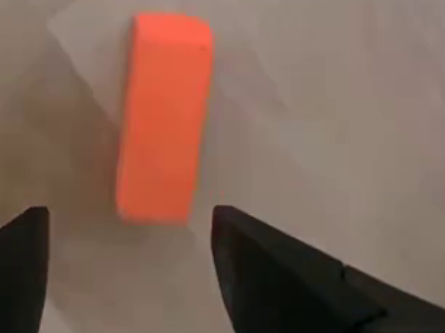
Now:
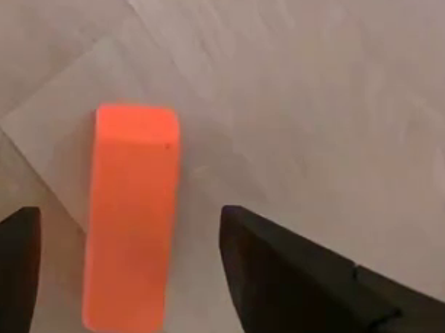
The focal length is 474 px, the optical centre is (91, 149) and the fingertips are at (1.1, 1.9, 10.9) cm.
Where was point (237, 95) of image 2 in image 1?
[262, 9]
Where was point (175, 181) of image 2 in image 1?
[205, 87]
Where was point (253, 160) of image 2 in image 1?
[272, 70]
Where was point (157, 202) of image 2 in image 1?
[188, 107]
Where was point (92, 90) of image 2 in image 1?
out of view
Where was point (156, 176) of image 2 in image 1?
[188, 83]
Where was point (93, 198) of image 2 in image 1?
[130, 103]
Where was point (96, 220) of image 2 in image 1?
[132, 123]
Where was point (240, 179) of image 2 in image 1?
[259, 86]
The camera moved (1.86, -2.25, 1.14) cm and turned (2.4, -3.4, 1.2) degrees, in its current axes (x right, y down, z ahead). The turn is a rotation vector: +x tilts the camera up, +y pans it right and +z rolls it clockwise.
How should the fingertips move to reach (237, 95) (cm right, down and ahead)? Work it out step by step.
In image 1: (262, 9)
Lens distortion: small
Corrected for the turn = (262, 9) rotated by (-2.4, 3.4, -1.2) degrees = (289, 23)
Disparity in y = 23 − 95 = -72 px
Pixels from centre = 23 − 149 = -126 px
Depth = (focal length × move down − pixels from centre × move ahead) / disparity = (474 × (-2.25) − (-126) × 1.14) / (-72) = (-1066.5 − (-143.64)) / (-72) = -922.86 / (-72) = 12.8 cm
Right of the camera = (x − centre x) × depth / focal length = (237 − 91) × 12.8 / 474 = 3.9 cm
Down from the camera = (y − centre y) × depth / focal length = (95 − 149) × 12.8 / 474 = -1.5 cm
From the fingertips = (right, down, depth) − fingertips = (3.9, -1.5, 12.8) − (1.1, 1.9, 10.9) = (2.8, -3.4, 1.9) cm
Would closing now pinch that exact spot? no
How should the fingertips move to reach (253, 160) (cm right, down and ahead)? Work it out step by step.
In image 1: (272, 70)
Lens distortion: small
Corrected for the turn = (272, 70) rotated by (-2.4, 3.4, -1.2) degrees = (302, 84)
Disparity in y = 84 − 160 = -76 px
Pixels from centre = 84 − 149 = -65 px
Depth = (focal length × move down − pixels from centre × move ahead) / disparity = (474 × (-2.25) − (-65) × 1.14) / (-76) = (-1066.5 − (-74.1)) / (-76) = -992.4 / (-76) = 13.1 cm
Right of the camera = (x − centre x) × depth / focal length = (253 − 91) × 13.1 / 474 = 4.5 cm
Down from the camera = (y − centre y) × depth / focal length = (160 − 149) × 13.1 / 474 = 0.3 cm
From the fingertips = (right, down, depth) − fingertips = (4.5, 0.3, 13.1) − (1.1, 1.9, 10.9) = (3.4, -1.6, 2.2) cm
Would closing now pinch that exact spot? no
